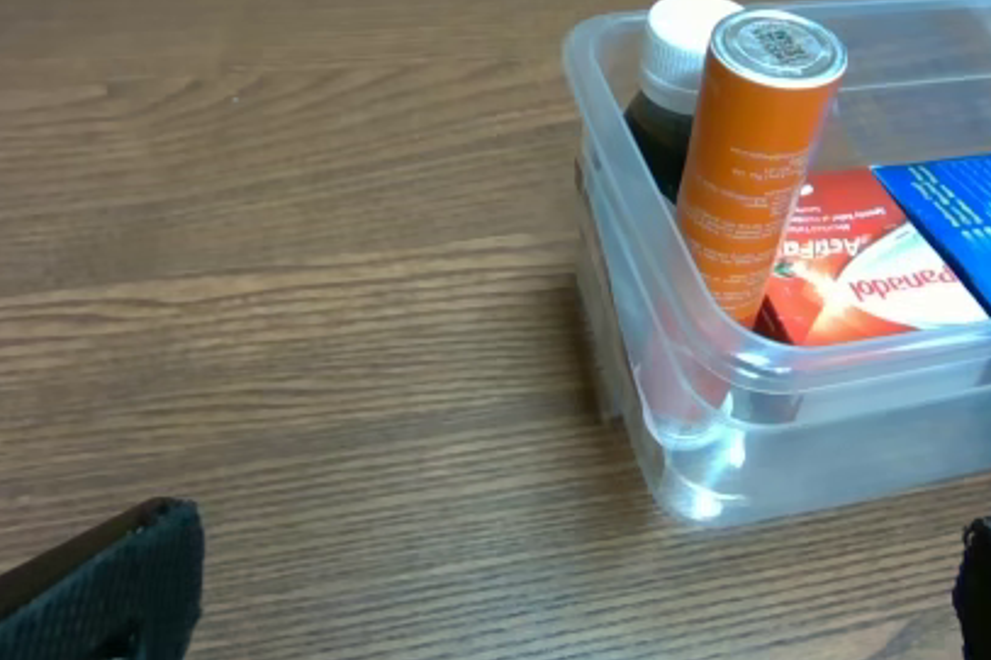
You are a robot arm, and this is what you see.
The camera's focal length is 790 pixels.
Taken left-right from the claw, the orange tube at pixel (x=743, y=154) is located 3.5cm to the right.
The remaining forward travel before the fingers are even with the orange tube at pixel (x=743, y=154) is 8.9cm.
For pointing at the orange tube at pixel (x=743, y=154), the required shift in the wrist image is up.
